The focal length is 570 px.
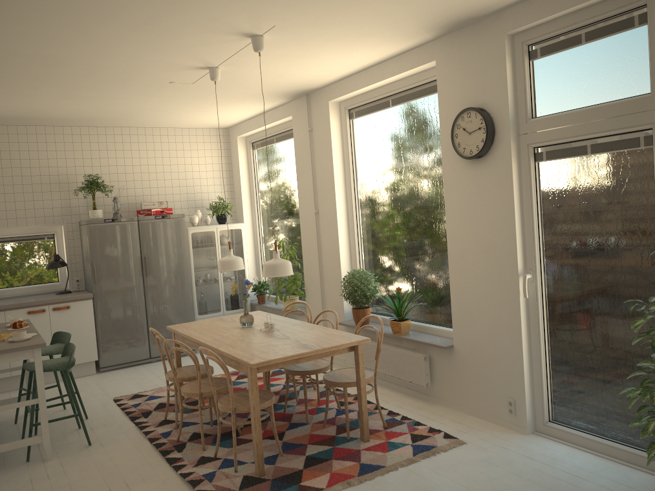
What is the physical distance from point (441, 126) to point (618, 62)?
1366 millimetres

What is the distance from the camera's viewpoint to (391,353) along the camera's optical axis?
16.6ft

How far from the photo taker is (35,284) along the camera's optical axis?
6808 millimetres

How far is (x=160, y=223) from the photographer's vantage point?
689 centimetres

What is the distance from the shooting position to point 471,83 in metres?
4.12

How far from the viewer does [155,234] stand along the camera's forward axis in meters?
6.86

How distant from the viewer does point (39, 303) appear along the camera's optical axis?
6.15m

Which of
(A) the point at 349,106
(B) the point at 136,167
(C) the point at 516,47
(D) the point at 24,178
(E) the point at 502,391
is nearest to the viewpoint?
(C) the point at 516,47

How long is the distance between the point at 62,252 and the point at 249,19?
454cm

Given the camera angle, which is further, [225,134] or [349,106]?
[225,134]

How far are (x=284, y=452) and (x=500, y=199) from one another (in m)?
2.32

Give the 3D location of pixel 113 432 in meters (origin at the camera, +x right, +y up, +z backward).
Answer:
(-1.73, -1.51, -4.64)

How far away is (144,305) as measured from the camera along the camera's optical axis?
6.81 m

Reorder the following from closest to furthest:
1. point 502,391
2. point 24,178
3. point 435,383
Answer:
point 502,391 < point 435,383 < point 24,178

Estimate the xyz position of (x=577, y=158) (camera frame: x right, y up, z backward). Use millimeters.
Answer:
(1569, 545, -3594)

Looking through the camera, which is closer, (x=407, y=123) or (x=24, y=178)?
(x=407, y=123)

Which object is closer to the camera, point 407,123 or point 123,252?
point 407,123

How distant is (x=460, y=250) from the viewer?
172 inches

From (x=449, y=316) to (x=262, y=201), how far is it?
3.58 meters

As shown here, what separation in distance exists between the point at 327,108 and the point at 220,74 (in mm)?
1234

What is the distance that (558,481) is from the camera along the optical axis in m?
3.31

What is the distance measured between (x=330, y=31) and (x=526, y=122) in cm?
148

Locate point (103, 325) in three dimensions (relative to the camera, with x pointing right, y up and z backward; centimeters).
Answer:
(-257, -91, -656)
